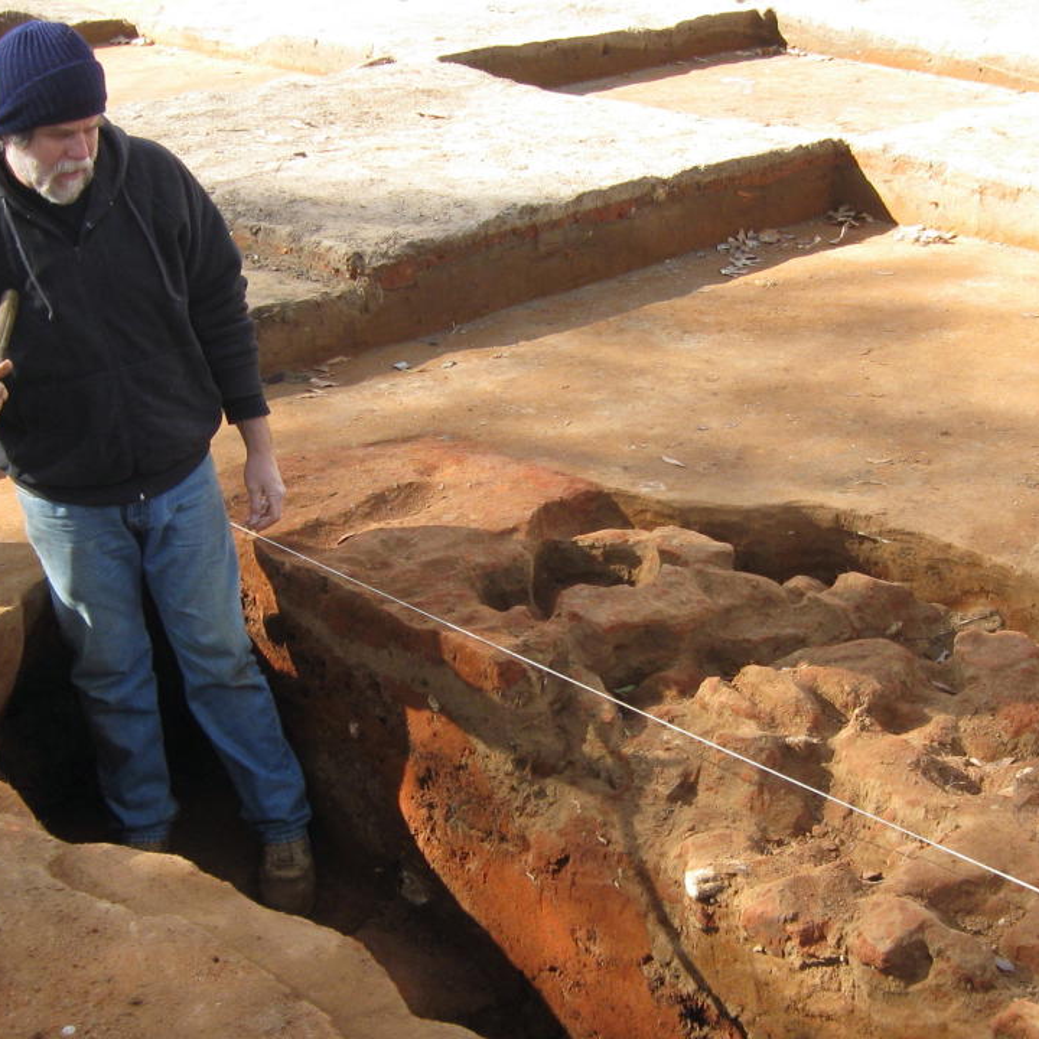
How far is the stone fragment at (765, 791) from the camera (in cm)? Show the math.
Edges: (704, 769), (820, 769)
Real size ≈ 23.9 cm
Apparent size = 820 − 704 = 116 px
Focal length ≈ 1600 px
Distance from the camera = focal length × real size ÷ apparent size = 1600 × 23.9 ÷ 116 = 329.7 cm
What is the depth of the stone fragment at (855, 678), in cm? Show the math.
Edges: (782, 663), (948, 695)
Real size ≈ 38.0 cm
Apparent size = √((948 − 782)² + (695 − 663)²) = 169 px
Distance from the camera = focal length × real size ÷ apparent size = 1600 × 38.0 ÷ 169 = 359.8 cm
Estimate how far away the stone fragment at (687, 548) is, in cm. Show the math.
Edges: (650, 542), (735, 553)
Real size ≈ 22.2 cm
Apparent size = √((735 − 650)² + (553 − 542)²) = 86 px
Distance from the camera = focal length × real size ÷ apparent size = 1600 × 22.2 ÷ 86 = 413.0 cm
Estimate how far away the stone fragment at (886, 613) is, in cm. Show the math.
Edges: (823, 593), (950, 628)
Real size ≈ 33.0 cm
Apparent size = √((950 − 823)² + (628 − 593)²) = 132 px
Distance from the camera = focal length × real size ÷ apparent size = 1600 × 33.0 ÷ 132 = 400.0 cm
